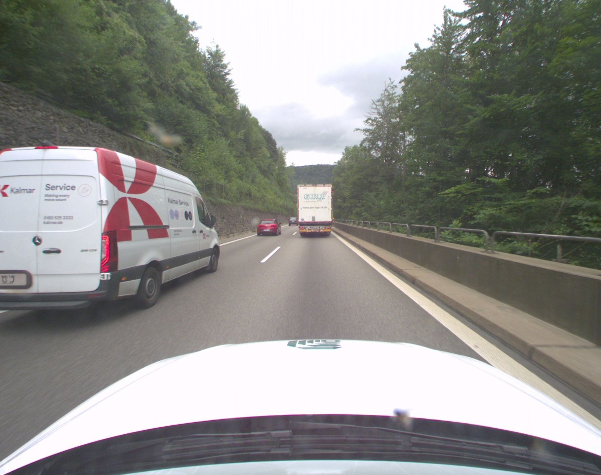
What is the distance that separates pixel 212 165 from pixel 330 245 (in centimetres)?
1724

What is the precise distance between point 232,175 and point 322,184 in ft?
45.0

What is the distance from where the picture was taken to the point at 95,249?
4270 mm

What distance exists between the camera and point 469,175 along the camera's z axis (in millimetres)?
18190

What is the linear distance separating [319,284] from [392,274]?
2149mm

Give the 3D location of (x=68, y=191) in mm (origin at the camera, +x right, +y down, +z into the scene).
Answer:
(-2737, -550, 3919)

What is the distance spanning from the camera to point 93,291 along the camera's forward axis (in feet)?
14.1

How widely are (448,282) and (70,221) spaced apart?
20.9 feet

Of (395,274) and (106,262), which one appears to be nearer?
(106,262)

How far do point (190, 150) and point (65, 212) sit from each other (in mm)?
22774

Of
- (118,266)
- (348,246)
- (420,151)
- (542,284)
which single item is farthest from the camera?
(420,151)

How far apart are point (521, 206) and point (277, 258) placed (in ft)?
34.9

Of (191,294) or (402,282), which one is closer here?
(191,294)

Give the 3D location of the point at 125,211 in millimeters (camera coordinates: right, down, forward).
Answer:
(-2649, -398, 5014)

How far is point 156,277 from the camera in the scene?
5.84 meters

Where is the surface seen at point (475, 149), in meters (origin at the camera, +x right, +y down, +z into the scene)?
(9.27, -4.61, 16.64)

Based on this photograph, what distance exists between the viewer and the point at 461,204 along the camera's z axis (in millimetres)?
19386

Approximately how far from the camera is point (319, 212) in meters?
23.4

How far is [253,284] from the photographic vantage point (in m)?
7.48

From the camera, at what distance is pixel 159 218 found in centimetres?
604

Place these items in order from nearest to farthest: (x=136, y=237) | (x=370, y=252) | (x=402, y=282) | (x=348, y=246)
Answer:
(x=136, y=237) → (x=402, y=282) → (x=370, y=252) → (x=348, y=246)

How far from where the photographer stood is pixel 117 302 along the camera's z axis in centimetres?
479

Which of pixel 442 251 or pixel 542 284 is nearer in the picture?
pixel 542 284
